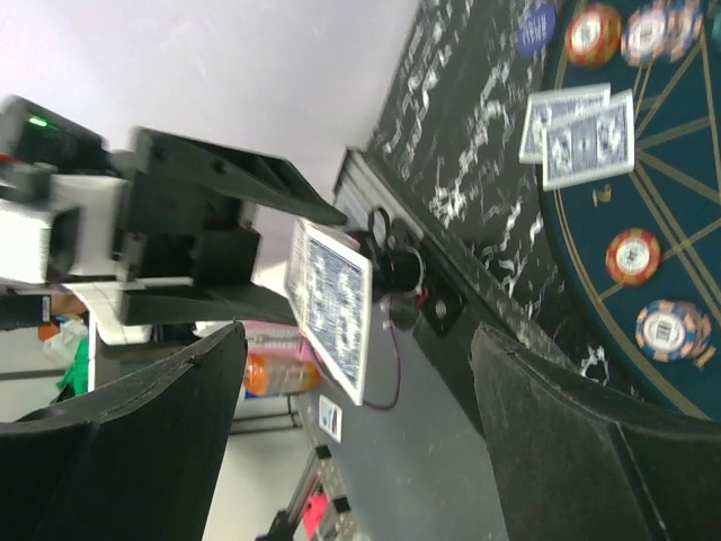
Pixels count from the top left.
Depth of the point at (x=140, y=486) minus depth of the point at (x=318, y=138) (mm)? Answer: Approximately -700 millimetres.
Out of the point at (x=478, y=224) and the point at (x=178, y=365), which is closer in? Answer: The point at (x=178, y=365).
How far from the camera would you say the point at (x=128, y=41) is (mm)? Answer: Approximately 585 millimetres.
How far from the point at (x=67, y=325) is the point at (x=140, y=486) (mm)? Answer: Approximately 3198 millimetres.
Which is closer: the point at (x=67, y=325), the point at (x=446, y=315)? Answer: The point at (x=446, y=315).
